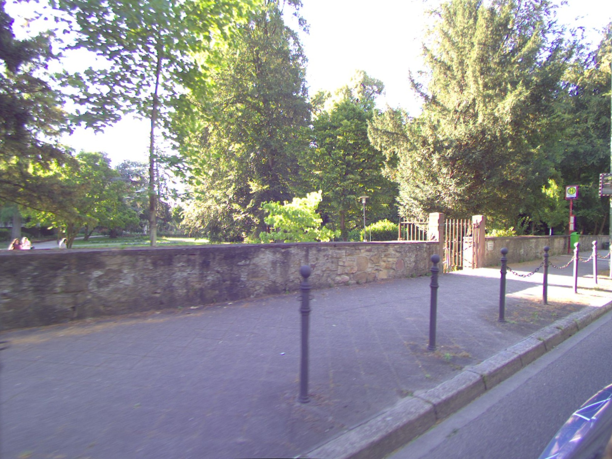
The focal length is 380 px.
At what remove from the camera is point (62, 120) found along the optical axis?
6532 millimetres

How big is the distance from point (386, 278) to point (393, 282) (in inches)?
17.0

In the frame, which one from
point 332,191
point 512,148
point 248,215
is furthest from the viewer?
point 248,215

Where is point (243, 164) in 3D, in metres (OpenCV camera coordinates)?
(-4.87, -4.88, 29.36)

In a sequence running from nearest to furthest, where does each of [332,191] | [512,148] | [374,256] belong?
[374,256], [512,148], [332,191]

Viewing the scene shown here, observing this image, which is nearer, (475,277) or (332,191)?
(475,277)

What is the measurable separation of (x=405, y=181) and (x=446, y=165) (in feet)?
8.73

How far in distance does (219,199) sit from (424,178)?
62.5ft

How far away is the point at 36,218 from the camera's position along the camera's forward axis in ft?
110

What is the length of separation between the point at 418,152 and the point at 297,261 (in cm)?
856

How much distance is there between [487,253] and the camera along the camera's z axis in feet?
41.2

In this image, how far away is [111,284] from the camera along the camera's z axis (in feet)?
16.3

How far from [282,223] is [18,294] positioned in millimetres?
6618

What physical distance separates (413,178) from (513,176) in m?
3.77

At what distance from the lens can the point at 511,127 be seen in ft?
39.1

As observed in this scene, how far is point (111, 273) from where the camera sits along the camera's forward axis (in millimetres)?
4960

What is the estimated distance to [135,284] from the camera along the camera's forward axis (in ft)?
16.9

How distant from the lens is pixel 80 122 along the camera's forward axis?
21.2 ft

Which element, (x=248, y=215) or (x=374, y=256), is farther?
(x=248, y=215)

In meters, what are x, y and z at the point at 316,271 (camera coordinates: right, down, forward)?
(0.21, 0.80, 7.50)

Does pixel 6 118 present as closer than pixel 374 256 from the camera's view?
No

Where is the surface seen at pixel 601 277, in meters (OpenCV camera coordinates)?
(7.78, 1.23, 10.60)

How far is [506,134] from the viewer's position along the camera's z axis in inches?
495
